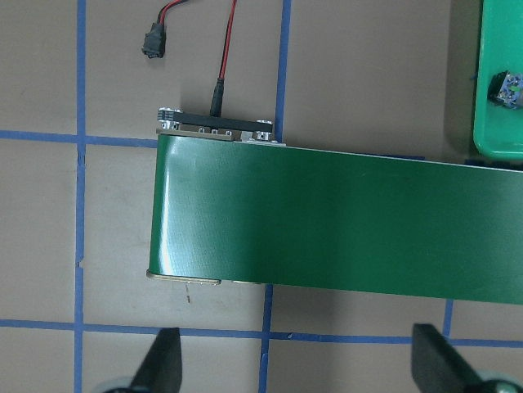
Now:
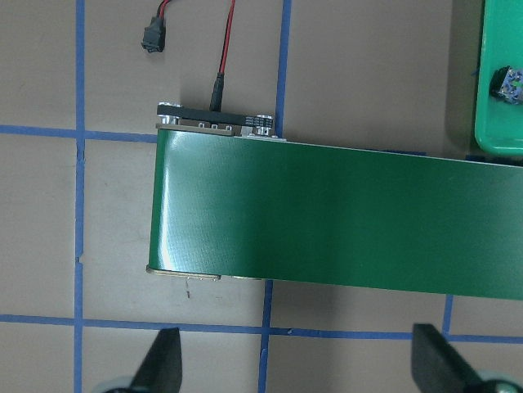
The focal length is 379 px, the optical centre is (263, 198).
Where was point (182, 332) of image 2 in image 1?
[183, 337]
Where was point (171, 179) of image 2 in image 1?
[171, 184]
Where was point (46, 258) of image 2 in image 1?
[46, 263]
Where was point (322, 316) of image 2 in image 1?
[322, 320]
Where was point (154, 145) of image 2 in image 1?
[155, 150]
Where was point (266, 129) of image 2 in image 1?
[266, 134]
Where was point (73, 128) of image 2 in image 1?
[74, 133]
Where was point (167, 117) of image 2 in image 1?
[168, 122]
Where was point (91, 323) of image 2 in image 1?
[91, 328]
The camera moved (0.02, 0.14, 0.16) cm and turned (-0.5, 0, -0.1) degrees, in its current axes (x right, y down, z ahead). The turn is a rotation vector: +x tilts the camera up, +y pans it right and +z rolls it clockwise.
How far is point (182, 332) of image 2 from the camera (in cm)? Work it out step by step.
In image 1: (183, 337)
Lens distortion: small
Corrected for the turn = (183, 337) rotated by (0.5, 0, 0.1) degrees = (183, 333)
Disparity in x = 183 − 182 = 1 px, too small to triangulate
Depth by eye ≈ 49.2 cm
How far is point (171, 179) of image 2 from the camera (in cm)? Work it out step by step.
In image 1: (171, 184)
Lens distortion: small
Corrected for the turn = (171, 184) rotated by (0.5, 0, 0.1) degrees = (171, 181)
Disparity in y = 181 − 179 = 2 px, too small to triangulate
Depth by eye ≈ 39.4 cm
